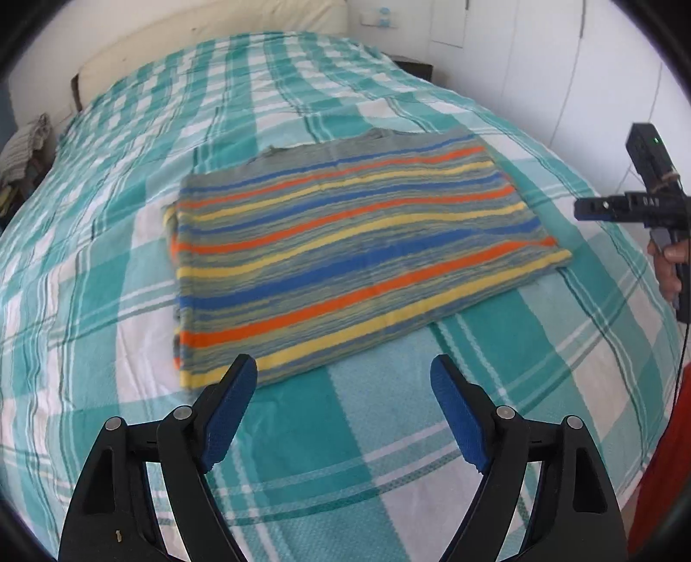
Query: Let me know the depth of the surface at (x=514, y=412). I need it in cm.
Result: ~6.7 centimetres
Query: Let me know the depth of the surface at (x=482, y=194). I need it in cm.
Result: ~26.5 centimetres
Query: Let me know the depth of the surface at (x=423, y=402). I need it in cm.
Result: ~14.7 centimetres
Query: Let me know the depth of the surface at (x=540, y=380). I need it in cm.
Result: ~14.8 centimetres
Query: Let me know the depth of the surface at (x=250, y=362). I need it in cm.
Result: ~10.4 centimetres
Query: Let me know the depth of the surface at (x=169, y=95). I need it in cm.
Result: ~71.1 centimetres
